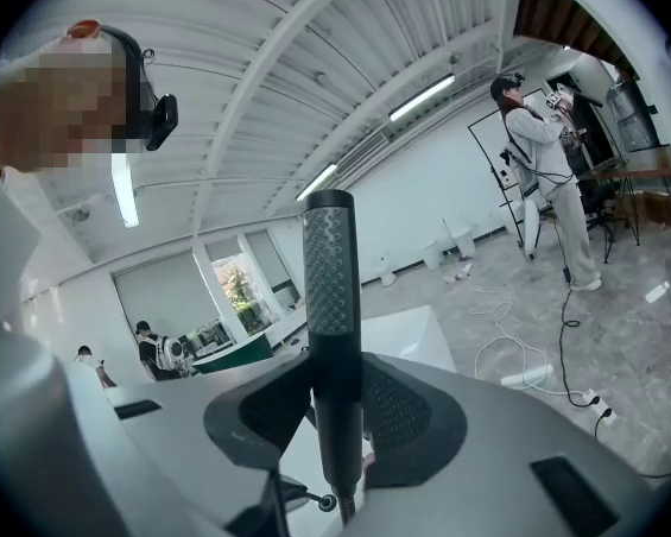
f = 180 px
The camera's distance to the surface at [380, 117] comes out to 8.3ft.
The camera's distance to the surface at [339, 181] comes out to 12.8ft.
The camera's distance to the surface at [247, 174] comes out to 8.2ft.
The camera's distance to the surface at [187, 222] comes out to 8.7ft.
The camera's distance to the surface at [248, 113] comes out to 4.9ft.
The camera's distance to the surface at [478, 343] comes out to 3.5ft.
